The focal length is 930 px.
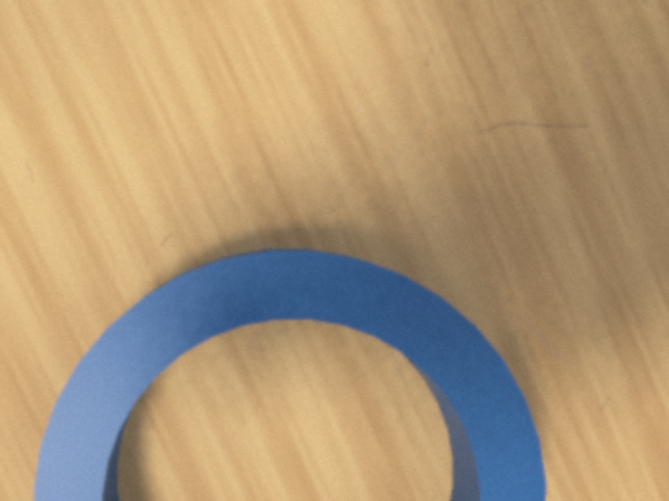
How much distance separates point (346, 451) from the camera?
209 millimetres

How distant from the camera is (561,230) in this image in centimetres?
21.3

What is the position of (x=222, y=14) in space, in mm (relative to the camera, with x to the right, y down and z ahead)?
(-24, -51, 204)

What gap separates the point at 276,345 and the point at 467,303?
0.044m

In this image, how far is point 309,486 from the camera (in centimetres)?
20.8

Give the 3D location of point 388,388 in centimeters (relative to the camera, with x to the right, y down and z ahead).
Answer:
(1.2, 3.1, 21.0)

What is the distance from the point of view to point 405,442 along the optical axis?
211 mm

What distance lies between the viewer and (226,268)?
0.181 m

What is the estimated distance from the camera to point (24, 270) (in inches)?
7.89

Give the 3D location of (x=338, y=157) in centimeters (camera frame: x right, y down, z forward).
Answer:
(0.1, -2.1, 20.7)

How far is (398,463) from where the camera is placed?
0.210 meters

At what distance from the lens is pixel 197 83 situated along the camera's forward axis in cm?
20.3

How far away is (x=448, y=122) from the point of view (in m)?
0.210
